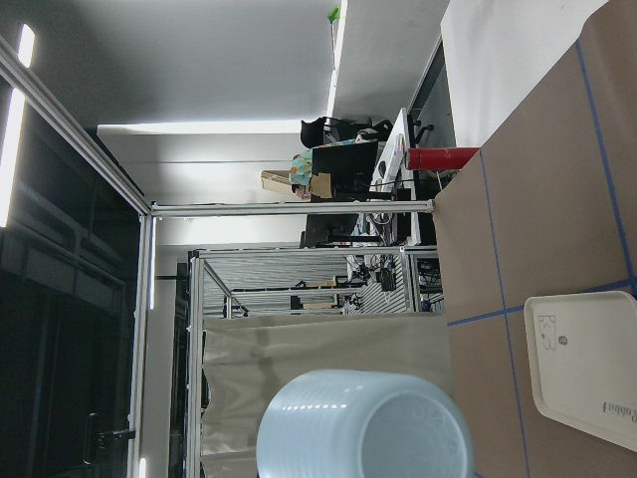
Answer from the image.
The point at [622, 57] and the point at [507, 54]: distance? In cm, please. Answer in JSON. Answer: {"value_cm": 59.3}
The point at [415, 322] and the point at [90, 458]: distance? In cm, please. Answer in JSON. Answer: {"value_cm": 127.3}
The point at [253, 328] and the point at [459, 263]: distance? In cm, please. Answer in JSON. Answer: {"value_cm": 97.1}
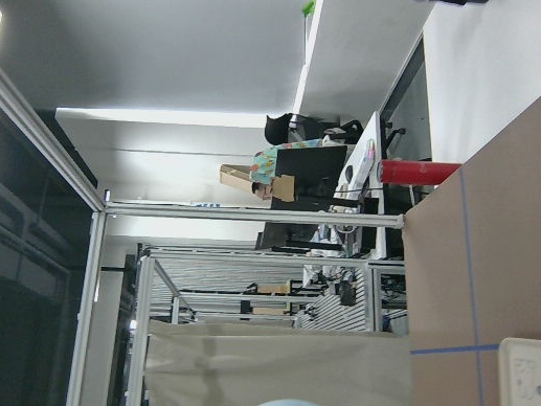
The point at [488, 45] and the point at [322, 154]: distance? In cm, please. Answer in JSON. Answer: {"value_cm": 105.3}
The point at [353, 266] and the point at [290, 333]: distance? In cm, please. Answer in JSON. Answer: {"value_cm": 41.7}
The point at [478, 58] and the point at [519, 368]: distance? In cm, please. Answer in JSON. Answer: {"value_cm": 80.6}
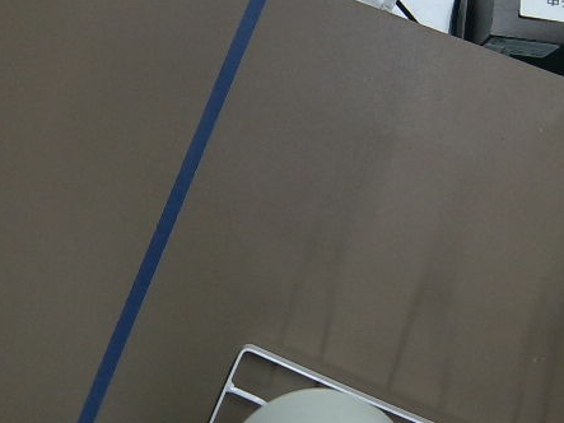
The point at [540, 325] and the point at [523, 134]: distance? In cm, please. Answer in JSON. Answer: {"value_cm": 12.2}
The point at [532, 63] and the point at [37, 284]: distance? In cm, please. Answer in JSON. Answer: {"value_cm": 39.2}
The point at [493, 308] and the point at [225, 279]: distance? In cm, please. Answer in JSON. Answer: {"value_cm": 17.1}
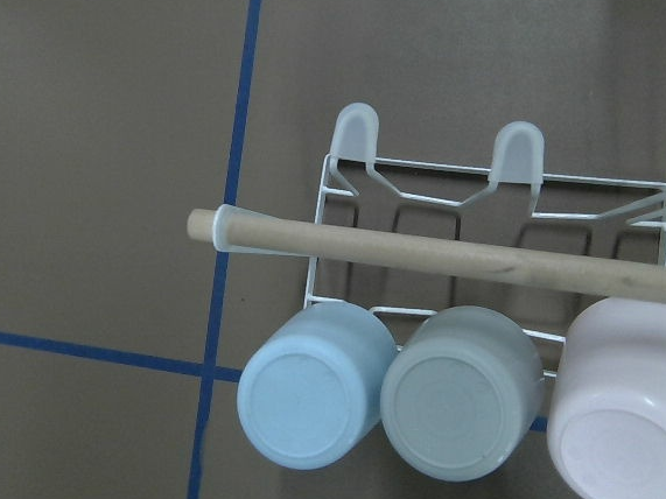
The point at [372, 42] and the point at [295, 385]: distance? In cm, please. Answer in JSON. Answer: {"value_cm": 26.9}
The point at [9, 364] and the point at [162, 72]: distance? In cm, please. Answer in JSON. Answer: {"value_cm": 26.9}
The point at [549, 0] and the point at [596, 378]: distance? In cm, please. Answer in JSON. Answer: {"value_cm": 27.8}
